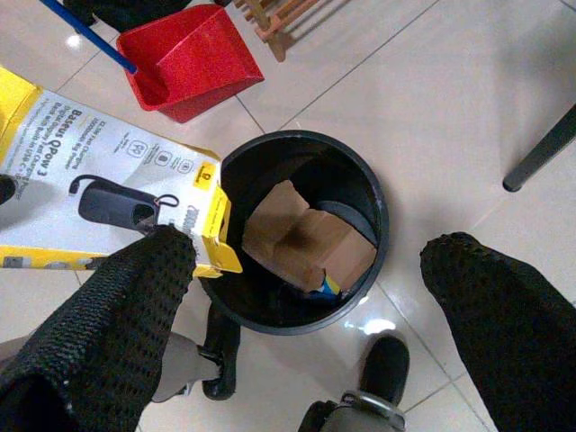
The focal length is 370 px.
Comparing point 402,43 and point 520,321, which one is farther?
point 402,43

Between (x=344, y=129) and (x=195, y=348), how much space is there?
1.505ft

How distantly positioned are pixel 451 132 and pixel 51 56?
1034mm

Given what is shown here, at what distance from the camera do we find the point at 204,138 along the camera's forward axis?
0.780 meters

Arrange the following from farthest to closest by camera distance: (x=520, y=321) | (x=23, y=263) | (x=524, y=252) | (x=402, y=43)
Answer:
(x=402, y=43) → (x=524, y=252) → (x=23, y=263) → (x=520, y=321)

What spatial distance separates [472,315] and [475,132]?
616 mm

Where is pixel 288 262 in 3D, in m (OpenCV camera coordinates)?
(-0.001, 0.085, 0.612)

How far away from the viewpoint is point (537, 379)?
6.2 centimetres

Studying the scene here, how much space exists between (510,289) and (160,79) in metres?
0.894

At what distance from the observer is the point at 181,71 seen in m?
0.826

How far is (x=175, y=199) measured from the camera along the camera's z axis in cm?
30.2

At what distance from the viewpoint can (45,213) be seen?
23.8cm

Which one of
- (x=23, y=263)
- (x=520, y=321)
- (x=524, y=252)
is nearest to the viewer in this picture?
(x=520, y=321)

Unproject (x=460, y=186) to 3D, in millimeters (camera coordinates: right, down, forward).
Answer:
(285, -42, 603)

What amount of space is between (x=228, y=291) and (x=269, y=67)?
1.621 ft

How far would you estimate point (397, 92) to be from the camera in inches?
26.26

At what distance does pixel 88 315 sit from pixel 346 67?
728 mm

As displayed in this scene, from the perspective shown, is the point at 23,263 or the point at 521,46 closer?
the point at 23,263

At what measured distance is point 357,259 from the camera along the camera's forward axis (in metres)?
0.608

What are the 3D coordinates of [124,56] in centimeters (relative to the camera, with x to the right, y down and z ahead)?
(-34.9, -33.0, 76.8)

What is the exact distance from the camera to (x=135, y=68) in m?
0.742

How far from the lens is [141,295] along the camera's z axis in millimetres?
71

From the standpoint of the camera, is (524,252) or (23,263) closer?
(23,263)
